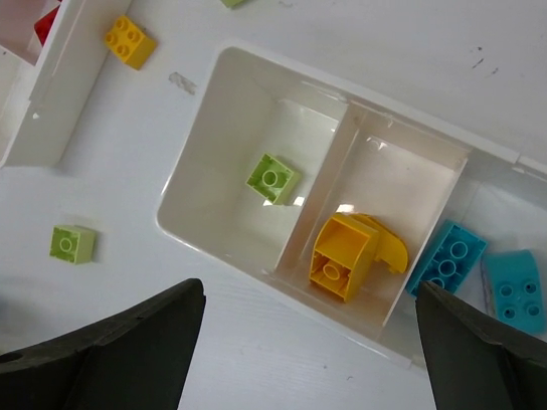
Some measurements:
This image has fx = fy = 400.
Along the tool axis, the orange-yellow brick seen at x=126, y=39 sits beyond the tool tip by 280 millimeters.
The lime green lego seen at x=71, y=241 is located 326 millimeters from the end effector's fingertips.
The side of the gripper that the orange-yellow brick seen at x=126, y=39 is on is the left.
